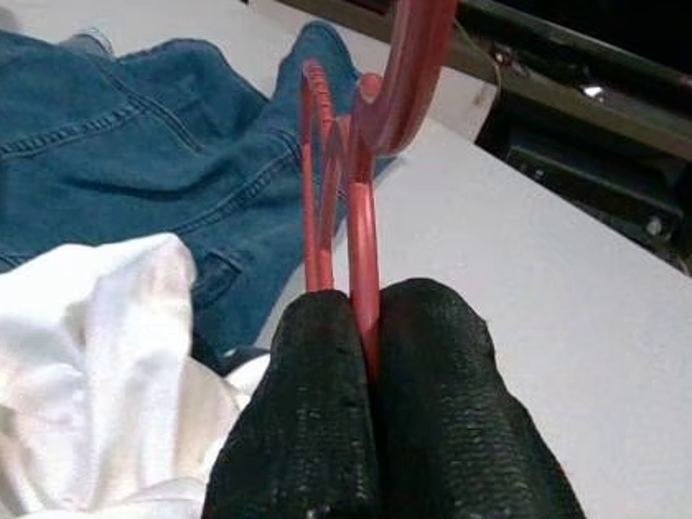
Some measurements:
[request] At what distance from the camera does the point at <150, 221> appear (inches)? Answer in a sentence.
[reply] The picture puts the point at <150, 221> at a depth of 14 inches.
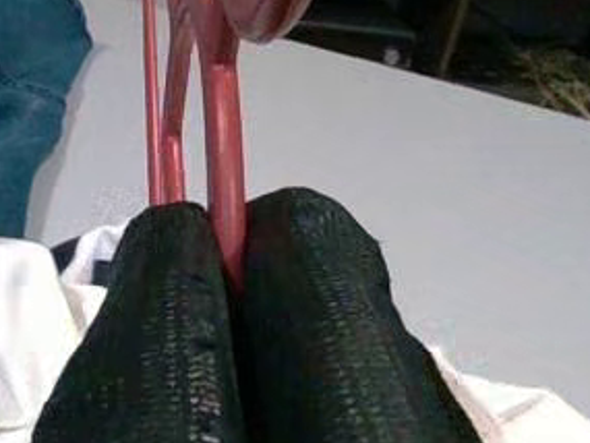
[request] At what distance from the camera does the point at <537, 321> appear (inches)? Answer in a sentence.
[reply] The picture puts the point at <537, 321> at a depth of 16 inches.
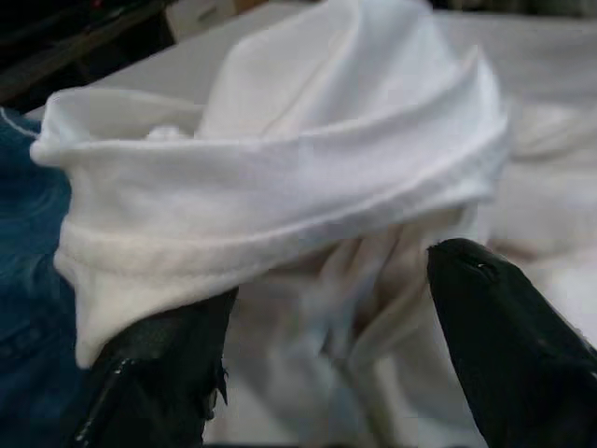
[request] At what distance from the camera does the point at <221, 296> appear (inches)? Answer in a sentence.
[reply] The picture puts the point at <221, 296> at a depth of 3 inches.
